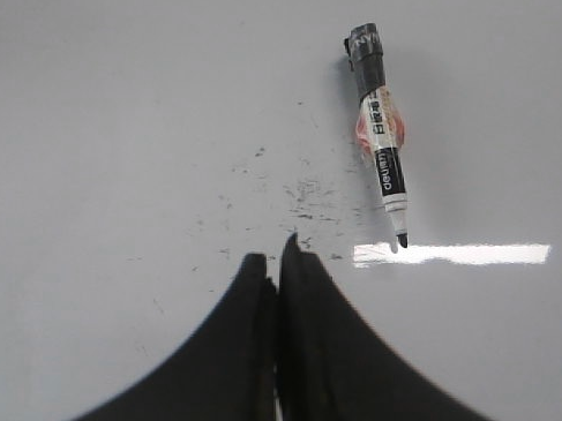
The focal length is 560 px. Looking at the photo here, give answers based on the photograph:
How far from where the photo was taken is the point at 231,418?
64 mm

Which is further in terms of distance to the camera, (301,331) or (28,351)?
(28,351)

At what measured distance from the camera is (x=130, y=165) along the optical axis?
0.363m

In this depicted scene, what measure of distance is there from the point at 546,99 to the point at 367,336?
1.046 feet

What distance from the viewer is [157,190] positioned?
0.360m

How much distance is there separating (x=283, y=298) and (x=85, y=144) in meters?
0.287

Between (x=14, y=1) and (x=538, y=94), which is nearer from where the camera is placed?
(x=538, y=94)

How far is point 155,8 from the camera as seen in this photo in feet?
1.237

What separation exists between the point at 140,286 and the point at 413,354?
0.168 metres

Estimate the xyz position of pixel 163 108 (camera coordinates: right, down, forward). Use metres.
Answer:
(-0.077, -0.066, 0.367)

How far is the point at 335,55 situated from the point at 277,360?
0.291 metres

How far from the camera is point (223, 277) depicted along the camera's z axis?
1.147ft

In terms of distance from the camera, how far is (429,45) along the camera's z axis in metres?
0.363

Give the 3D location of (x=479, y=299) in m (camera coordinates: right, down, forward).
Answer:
(0.117, 0.052, 0.339)

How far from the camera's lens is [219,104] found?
36.5cm

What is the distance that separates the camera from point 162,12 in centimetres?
37.6

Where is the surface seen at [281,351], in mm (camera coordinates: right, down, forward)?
(0, 26, 110)

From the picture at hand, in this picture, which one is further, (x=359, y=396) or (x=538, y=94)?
(x=538, y=94)

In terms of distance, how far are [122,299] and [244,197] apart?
9.5 cm

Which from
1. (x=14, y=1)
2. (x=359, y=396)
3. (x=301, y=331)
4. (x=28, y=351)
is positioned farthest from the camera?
(x=14, y=1)

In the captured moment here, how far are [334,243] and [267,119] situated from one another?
90 mm

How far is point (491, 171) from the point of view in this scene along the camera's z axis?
350 millimetres

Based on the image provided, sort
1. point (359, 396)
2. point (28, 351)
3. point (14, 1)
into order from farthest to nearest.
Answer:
point (14, 1), point (28, 351), point (359, 396)
